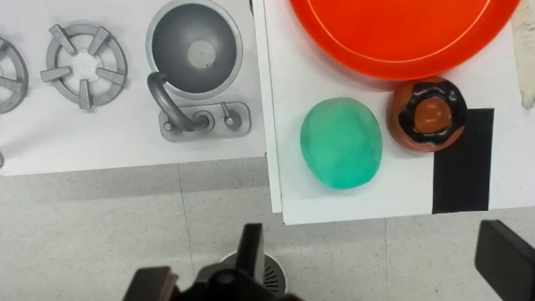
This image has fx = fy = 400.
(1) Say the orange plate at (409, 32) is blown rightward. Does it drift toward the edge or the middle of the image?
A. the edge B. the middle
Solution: A
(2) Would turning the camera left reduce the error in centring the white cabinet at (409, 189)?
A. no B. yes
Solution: A
